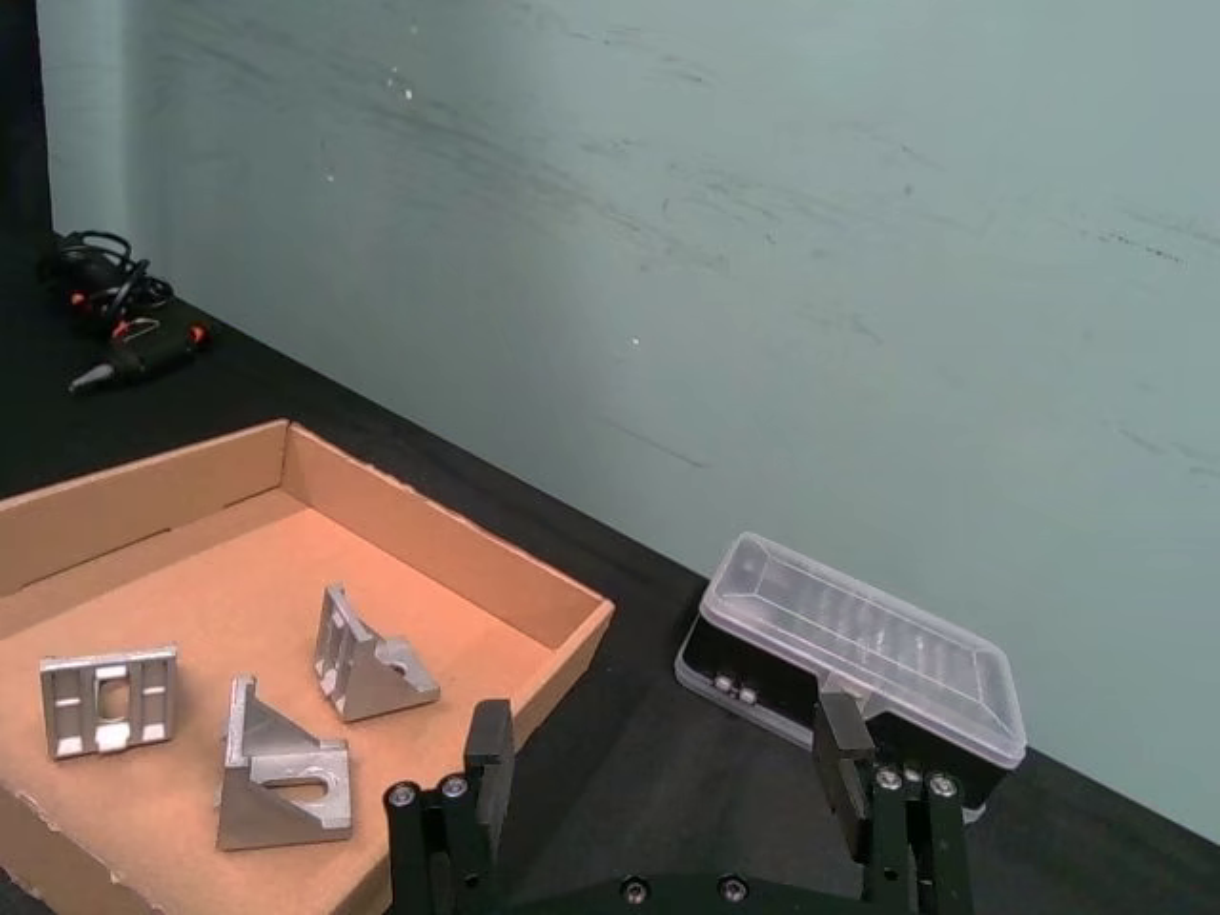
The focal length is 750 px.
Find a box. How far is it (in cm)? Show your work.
Location: (790, 628)
Edges: (702, 604), (1025, 750)
Size in the image = √((1025 - 702)² + (750 - 604)²) = 354 px
True size ≈ 15.6 cm
Distance from the camera = focal length × true size / size in the image = 750 × 15.6 / 354 = 33.1 cm
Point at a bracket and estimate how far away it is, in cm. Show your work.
Location: (370, 675)
Edges: (322, 604), (396, 710)
Size in the image = √((396 - 322)² + (710 - 604)²) = 129 px
True size ≈ 5.0 cm
Distance from the camera = focal length × true size / size in the image = 750 × 5.0 / 129 = 29.1 cm
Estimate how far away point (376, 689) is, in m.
0.280
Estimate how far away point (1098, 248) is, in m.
0.547
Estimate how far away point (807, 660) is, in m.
0.338
